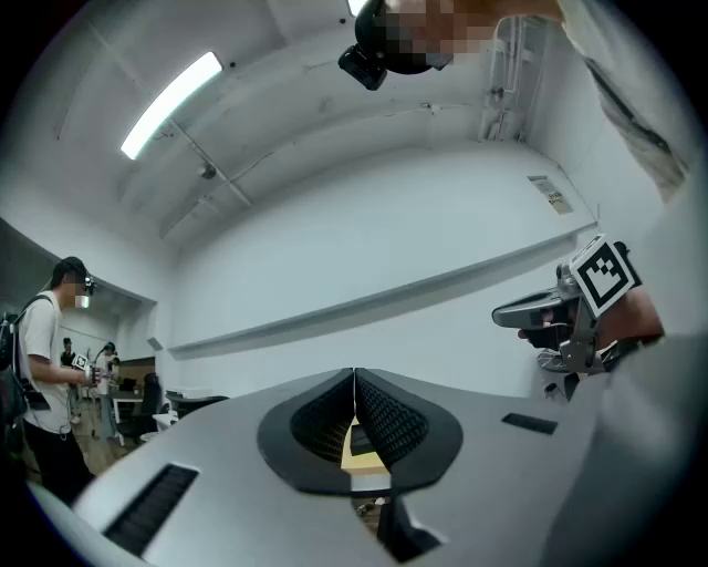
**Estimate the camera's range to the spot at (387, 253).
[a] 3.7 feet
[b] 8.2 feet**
a

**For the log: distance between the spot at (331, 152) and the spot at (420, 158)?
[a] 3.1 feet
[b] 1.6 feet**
a

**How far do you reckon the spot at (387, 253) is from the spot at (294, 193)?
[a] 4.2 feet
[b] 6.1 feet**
a

